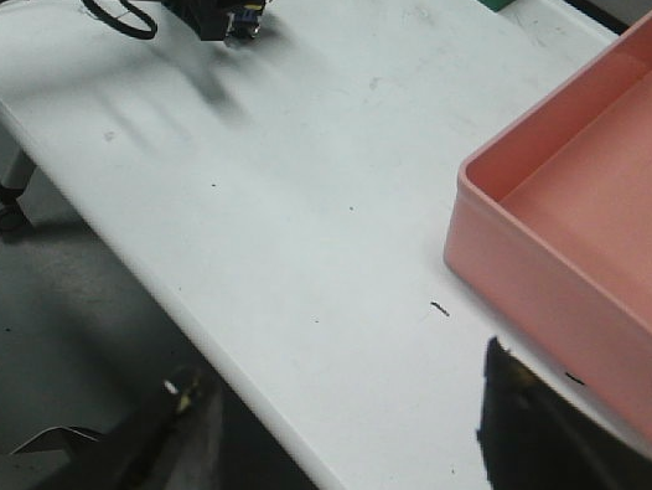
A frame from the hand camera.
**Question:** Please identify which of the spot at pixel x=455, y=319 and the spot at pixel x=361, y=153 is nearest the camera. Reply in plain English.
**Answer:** Comparing the spot at pixel x=455, y=319 and the spot at pixel x=361, y=153, the smaller distance from the camera belongs to the spot at pixel x=455, y=319.

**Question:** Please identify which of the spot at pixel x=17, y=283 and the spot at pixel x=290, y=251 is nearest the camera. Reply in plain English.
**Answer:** Comparing the spot at pixel x=17, y=283 and the spot at pixel x=290, y=251, the smaller distance from the camera belongs to the spot at pixel x=290, y=251.

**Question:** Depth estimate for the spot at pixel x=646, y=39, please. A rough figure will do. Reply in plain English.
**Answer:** From the lens, the spot at pixel x=646, y=39 is about 462 mm away.

